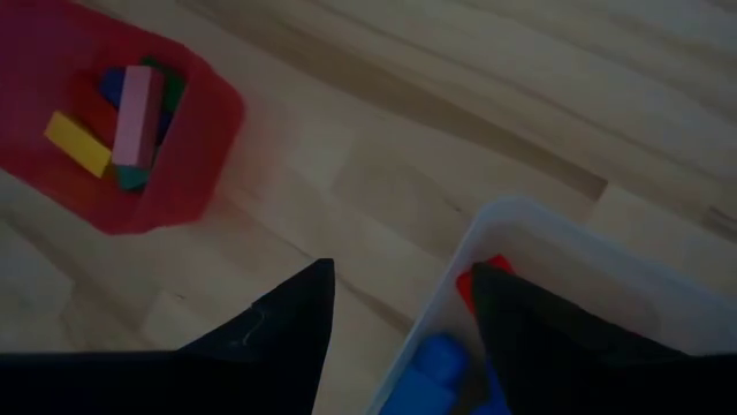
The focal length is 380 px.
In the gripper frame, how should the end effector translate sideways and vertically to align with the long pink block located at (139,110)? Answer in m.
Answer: 0.182 meters to the left; 0.028 meters up
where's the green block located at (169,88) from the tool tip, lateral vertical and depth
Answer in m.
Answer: 0.167 meters to the left; 0.043 meters up; 0.205 meters forward
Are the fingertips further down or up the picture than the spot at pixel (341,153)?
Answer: down
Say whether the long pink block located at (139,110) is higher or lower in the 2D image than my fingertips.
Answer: higher
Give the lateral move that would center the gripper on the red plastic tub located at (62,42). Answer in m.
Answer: 0.260 meters to the left
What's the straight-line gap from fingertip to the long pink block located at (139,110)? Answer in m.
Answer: 0.262 meters
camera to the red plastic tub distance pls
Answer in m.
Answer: 0.297 meters
